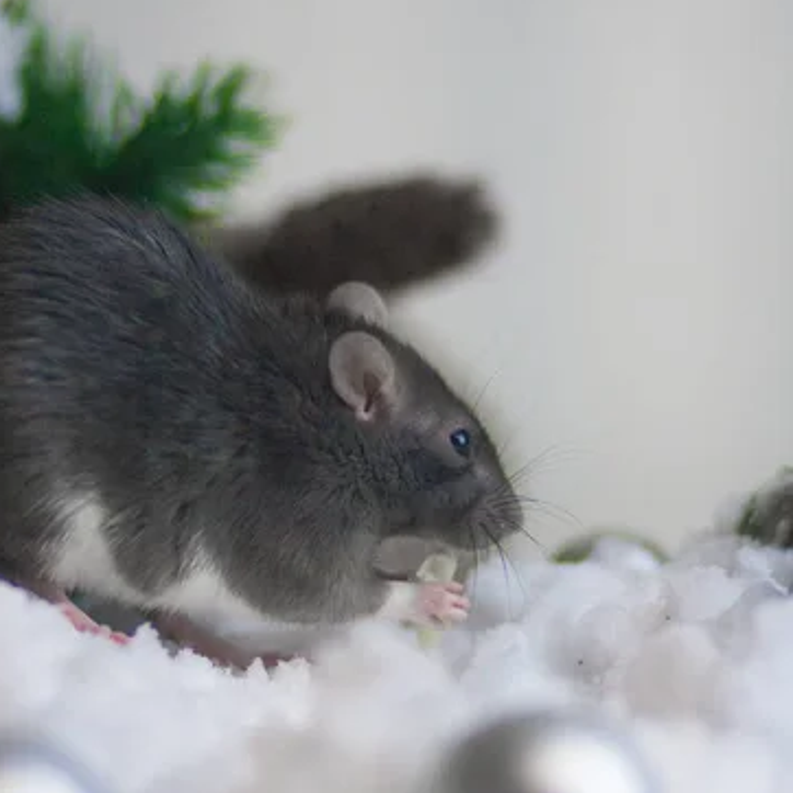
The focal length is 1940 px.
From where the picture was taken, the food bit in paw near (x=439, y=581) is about 359 mm away.
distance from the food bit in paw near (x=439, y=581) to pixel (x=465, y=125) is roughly 146 mm
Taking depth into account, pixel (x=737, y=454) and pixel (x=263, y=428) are 170 mm apart.
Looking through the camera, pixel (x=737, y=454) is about 469 mm away.
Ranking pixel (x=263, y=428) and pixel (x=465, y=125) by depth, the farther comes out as pixel (x=465, y=125).
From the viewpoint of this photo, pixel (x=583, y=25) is 459 mm away.
